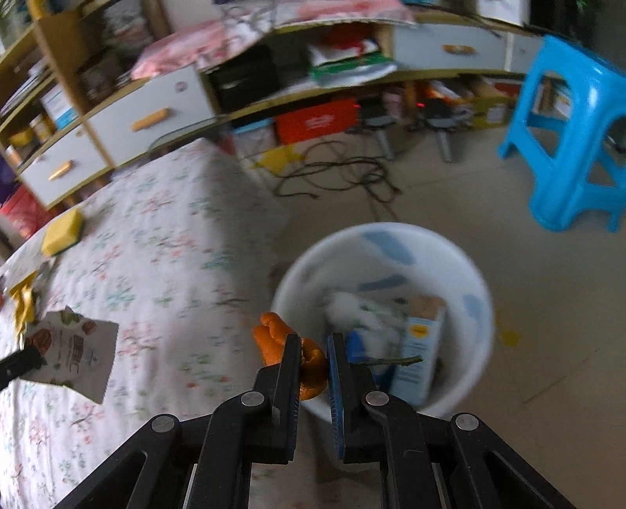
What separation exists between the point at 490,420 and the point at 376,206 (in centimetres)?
53.1

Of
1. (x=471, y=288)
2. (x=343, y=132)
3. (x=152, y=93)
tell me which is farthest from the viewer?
(x=343, y=132)

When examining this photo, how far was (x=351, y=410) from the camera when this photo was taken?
0.07 m

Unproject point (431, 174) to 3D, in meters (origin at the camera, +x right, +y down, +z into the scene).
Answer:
(0.326, -0.246, 0.653)

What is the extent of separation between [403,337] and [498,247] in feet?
1.41

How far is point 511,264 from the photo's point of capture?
478 millimetres

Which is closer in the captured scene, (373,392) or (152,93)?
(373,392)

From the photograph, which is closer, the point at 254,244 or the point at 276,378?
the point at 276,378

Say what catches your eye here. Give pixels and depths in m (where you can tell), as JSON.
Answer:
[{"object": "white waste bin", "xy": [479, 333], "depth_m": 0.189}, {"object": "orange peel", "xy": [274, 337]}]

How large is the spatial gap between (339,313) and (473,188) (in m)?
0.59

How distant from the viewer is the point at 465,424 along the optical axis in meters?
0.06

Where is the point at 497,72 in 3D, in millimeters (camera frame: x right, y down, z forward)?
(665, -688, 595)

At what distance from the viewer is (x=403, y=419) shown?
63 mm

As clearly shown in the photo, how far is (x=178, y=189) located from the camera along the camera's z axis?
31.9 centimetres

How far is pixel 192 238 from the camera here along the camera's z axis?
26.8 centimetres

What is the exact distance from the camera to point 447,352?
26.0 centimetres

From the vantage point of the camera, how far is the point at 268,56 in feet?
1.75

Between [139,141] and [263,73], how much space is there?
41.1cm
